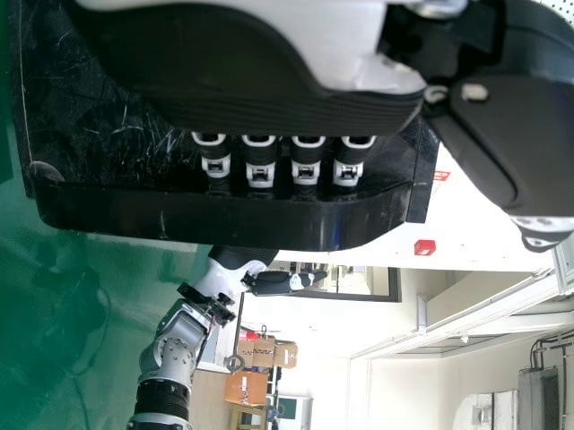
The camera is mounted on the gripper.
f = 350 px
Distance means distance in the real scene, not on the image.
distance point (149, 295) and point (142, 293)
3.5 cm
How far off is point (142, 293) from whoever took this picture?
46.8 cm
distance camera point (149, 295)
50.1 cm
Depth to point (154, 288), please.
52.4 cm
